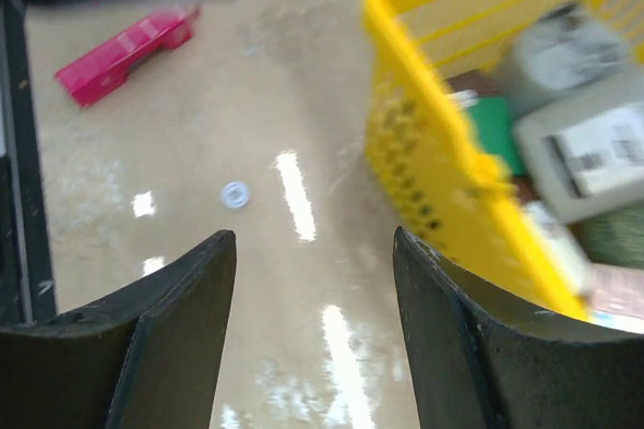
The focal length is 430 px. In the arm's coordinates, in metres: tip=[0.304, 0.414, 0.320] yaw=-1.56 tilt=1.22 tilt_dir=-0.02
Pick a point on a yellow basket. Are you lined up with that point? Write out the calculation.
Yellow basket: at (442, 13)
Where the gripper would land if lowered straight down: (289, 305)
Offset right in the picture ≈ 0.110 m
Offset up in the picture ≈ 0.207 m
Picture right, in the arm's axes = (cos(yaw), sin(yaw)) = (cos(-1.56), sin(-1.56)) = (0.011, -1.000)
Picture up, in the arm's axes = (-sin(yaw), cos(yaw)) = (1.000, 0.011)
Move = offset right · picture right + offset up · picture up = 0.110 · (0.011, -1.000) + 0.207 · (1.000, 0.011) = (0.208, -0.108) m
New position = tip + move = (0.304, 0.414) + (0.208, -0.108) = (0.512, 0.306) m
Length of the move = √(0.208² + (-0.108)²) = 0.234 m
Lined up (within 0.02 m)? 0.234 ≥ 0.02, so no
